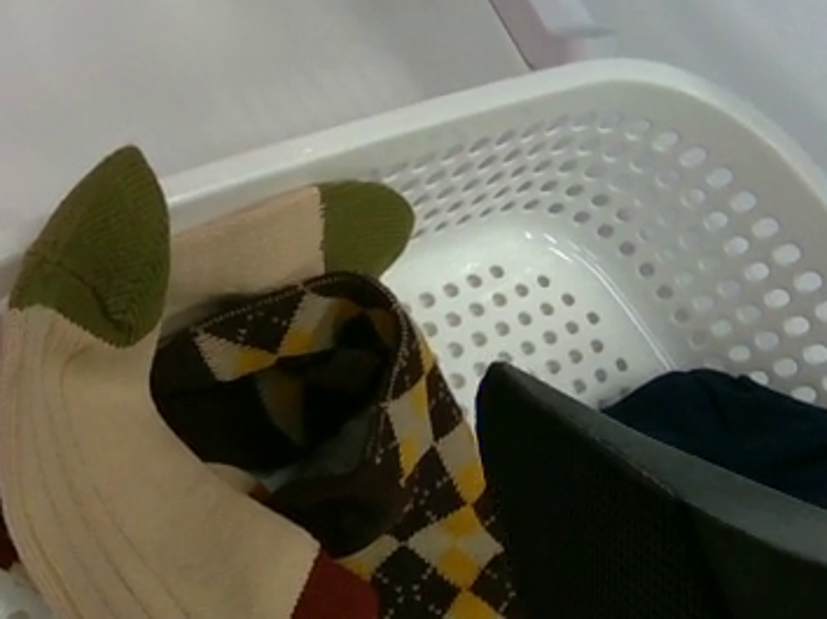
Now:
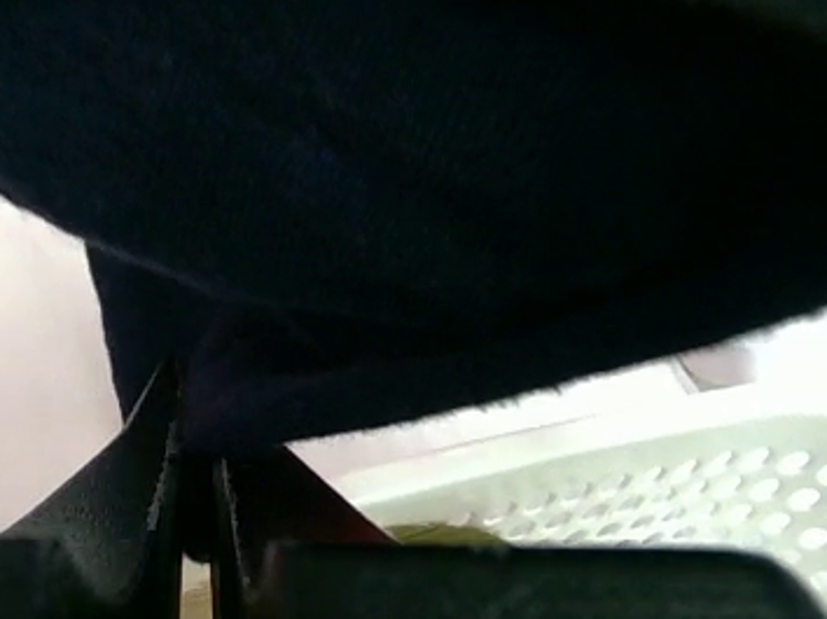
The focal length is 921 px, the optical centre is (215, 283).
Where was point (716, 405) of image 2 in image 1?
[556, 78]
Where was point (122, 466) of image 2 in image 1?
on the gripper
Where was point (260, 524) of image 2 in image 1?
on the gripper
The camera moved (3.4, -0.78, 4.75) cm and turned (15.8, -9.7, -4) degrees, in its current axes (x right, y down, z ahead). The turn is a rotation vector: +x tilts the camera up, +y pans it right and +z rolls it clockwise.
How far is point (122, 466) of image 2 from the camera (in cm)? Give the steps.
Match in image 1: it moves with the camera, so can't triangulate
Depth: about 10.1 cm
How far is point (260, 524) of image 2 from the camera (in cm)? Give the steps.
Match in image 1: it moves with the camera, so can't triangulate
Depth: about 8.4 cm
